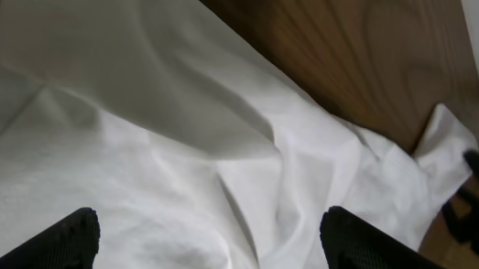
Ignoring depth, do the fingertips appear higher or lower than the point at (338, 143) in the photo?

lower

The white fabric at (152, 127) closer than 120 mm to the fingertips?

yes

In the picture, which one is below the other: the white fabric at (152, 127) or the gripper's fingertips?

the gripper's fingertips

